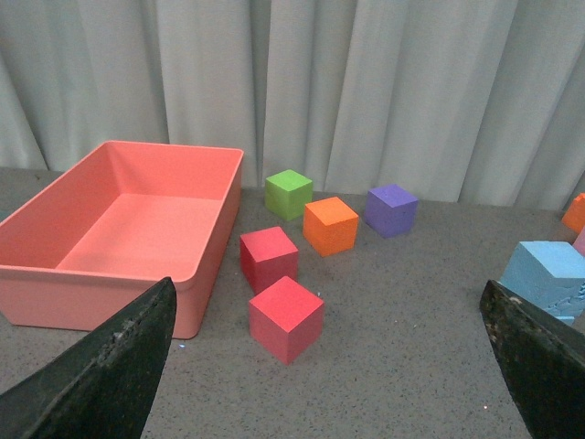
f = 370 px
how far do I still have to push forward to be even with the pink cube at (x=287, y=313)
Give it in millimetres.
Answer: 208 millimetres
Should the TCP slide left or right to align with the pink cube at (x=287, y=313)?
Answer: Left
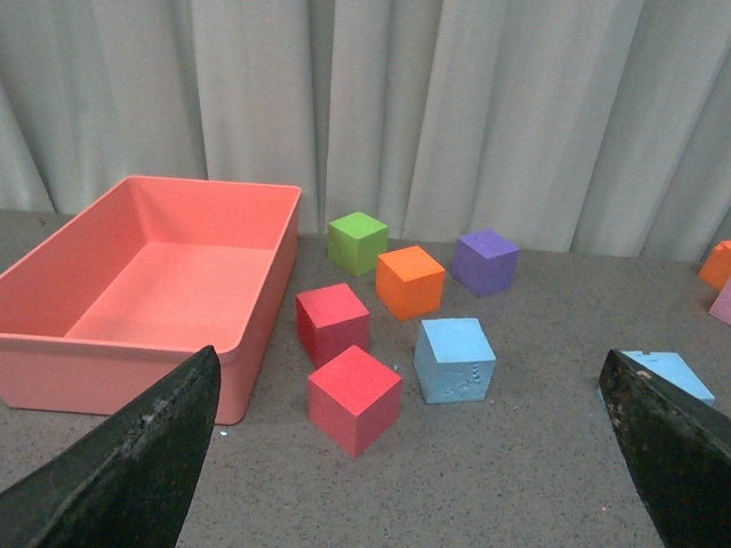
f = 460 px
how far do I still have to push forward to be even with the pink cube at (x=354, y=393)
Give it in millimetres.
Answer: 204 millimetres
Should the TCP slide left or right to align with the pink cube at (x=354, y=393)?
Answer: Left
